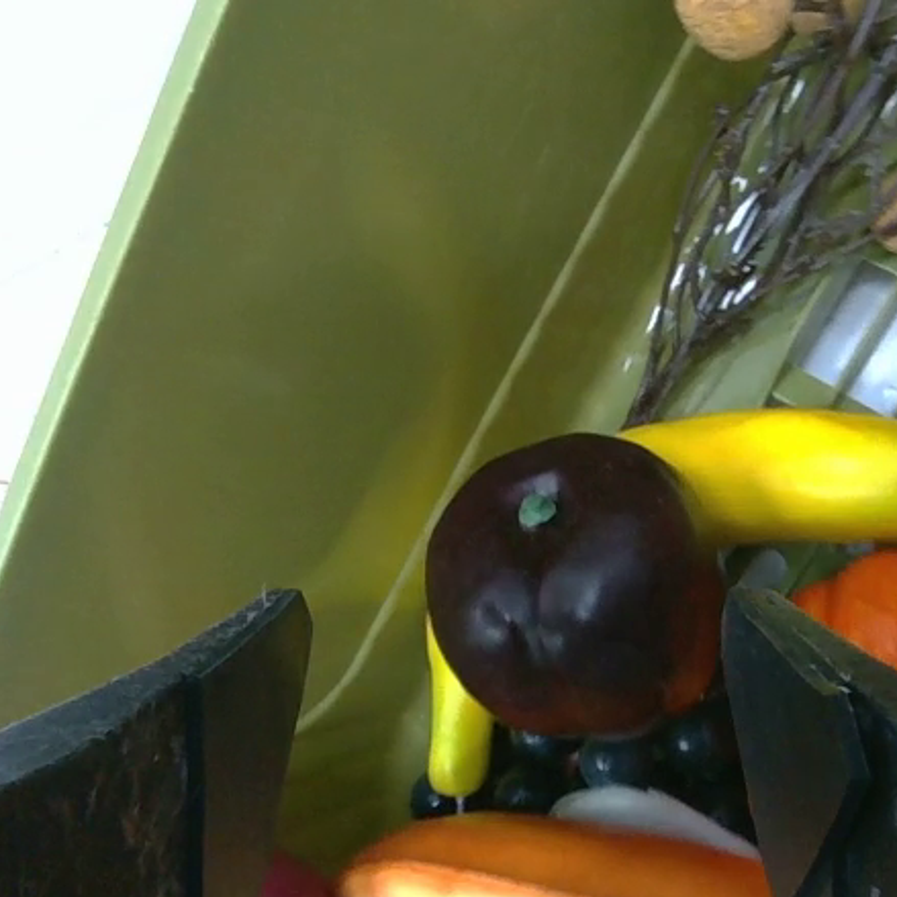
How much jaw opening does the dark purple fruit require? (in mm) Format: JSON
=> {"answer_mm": 55}
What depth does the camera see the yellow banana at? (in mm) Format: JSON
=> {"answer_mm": 188}
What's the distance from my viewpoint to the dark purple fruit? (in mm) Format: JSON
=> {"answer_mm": 166}
